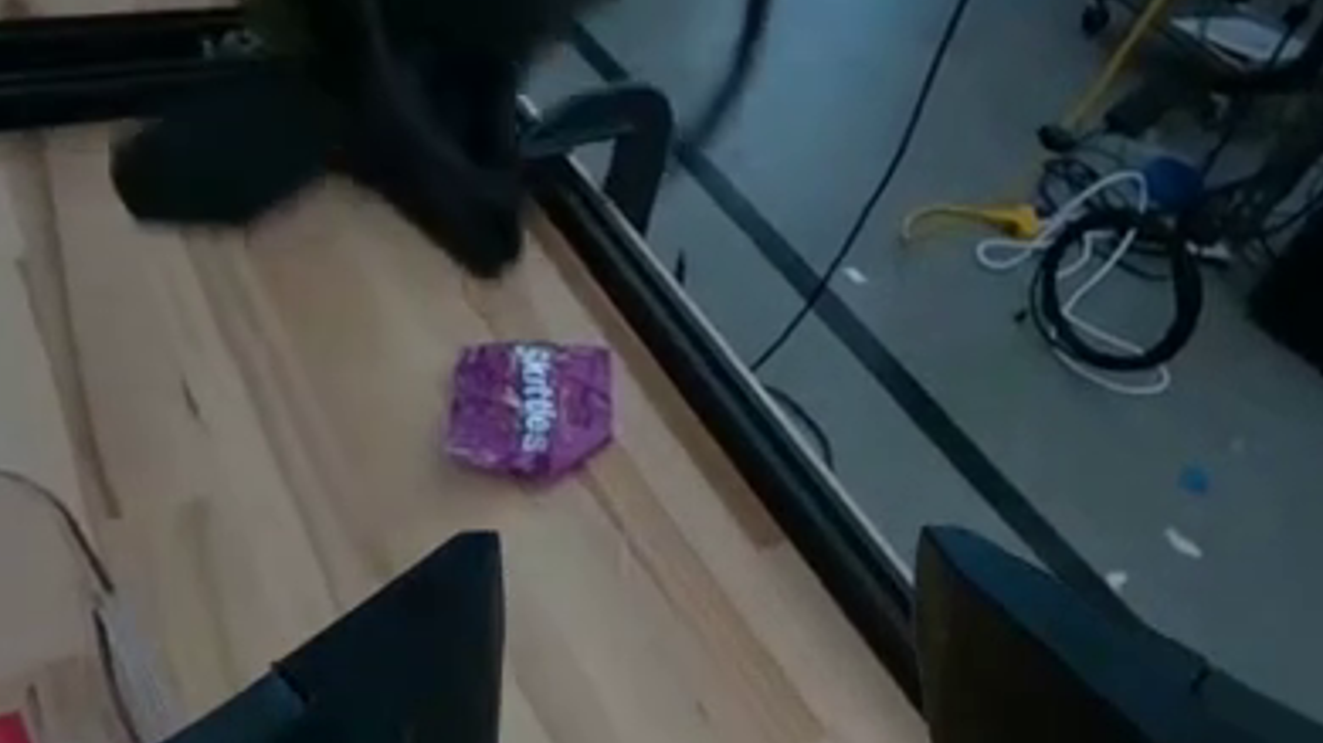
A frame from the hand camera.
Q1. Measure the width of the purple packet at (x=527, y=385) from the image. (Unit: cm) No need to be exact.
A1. 7

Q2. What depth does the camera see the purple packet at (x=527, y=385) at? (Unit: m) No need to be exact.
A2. 0.47

